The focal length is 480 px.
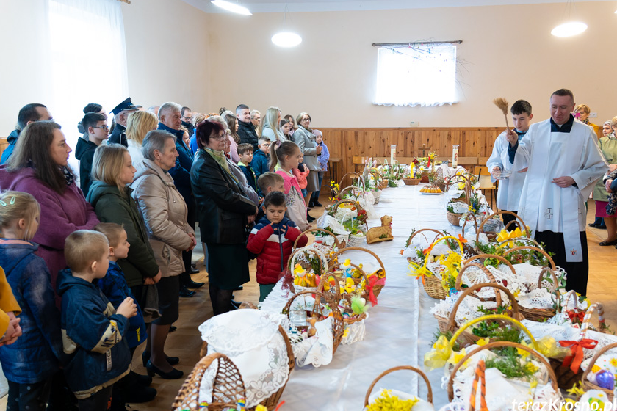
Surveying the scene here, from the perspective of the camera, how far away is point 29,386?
6.33 feet

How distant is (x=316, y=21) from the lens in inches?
386

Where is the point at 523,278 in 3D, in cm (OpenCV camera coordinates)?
(95, 32, 214)

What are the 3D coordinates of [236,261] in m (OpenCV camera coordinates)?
(-0.47, 0.37, 3.17)

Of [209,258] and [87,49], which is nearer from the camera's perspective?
[209,258]

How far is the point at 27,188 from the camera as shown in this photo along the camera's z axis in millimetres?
2140

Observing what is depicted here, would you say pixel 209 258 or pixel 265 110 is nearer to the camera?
pixel 209 258

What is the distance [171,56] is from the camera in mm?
8314

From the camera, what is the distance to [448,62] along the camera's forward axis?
9490mm

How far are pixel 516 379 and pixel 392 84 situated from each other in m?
9.00

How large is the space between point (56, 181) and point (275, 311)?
1.18 metres

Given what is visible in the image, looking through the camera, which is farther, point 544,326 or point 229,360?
point 544,326

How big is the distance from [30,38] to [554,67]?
868 cm

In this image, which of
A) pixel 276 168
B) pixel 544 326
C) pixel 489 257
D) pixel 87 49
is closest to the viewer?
pixel 544 326

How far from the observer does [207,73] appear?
10050 millimetres

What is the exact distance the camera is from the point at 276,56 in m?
9.99

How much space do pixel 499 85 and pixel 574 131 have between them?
6.66 metres

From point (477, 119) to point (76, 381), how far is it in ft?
30.2

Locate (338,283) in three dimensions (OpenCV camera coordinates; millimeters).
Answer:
(120, 315, 1950)

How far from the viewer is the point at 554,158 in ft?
11.0

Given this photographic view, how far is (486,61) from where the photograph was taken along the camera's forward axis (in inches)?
369

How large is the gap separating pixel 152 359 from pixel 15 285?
122 cm

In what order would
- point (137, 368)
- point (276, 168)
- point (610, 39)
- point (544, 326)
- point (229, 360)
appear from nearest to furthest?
point (229, 360), point (544, 326), point (137, 368), point (276, 168), point (610, 39)
